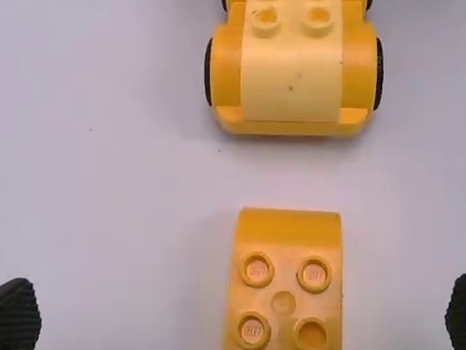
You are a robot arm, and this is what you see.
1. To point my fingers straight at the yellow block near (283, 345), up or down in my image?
Down
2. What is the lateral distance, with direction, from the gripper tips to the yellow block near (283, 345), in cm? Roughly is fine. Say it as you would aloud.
Right: one centimetre
